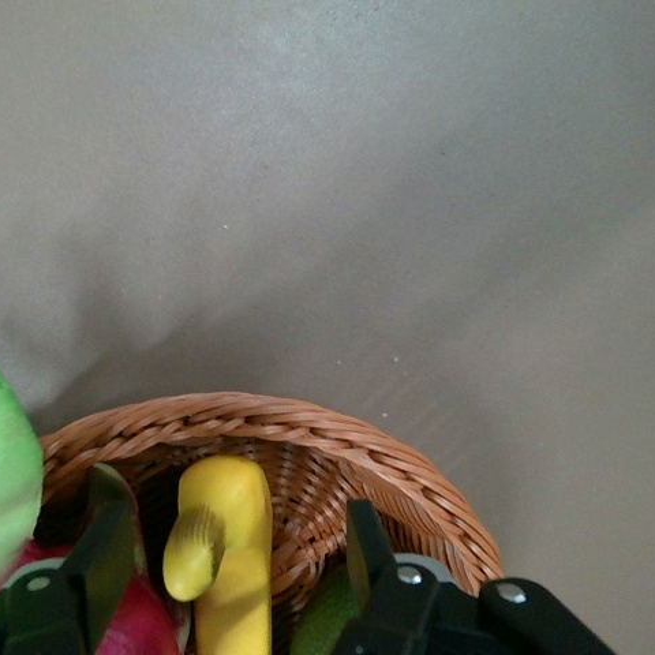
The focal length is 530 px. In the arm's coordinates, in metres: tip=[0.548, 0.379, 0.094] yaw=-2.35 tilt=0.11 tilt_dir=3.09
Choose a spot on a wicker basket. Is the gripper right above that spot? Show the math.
Wicker basket: at (285, 416)
Going straight down, the gripper lands at: (237, 483)
Error right in the picture ≈ 0.017 m
Error up in the picture ≈ 0.023 m
Picture right, in the arm's axes = (cos(yaw), sin(yaw)) = (cos(-2.35), sin(-2.35)) = (-0.703, -0.711)
Picture up, in the arm's axes = (-sin(yaw), cos(yaw)) = (0.711, -0.703)
Move = error right × picture right + error up × picture up = 0.017 × (-0.703, -0.711) + 0.023 × (0.711, -0.703) = (0.004, -0.028) m
New position = tip + move = (0.548, 0.379) + (0.004, -0.028) = (0.552, 0.351) m
Length of the move = √(0.004² + (-0.028)²) = 0.028 m
Lined up (within 0.02 m)? 0.028 ≥ 0.02, so no
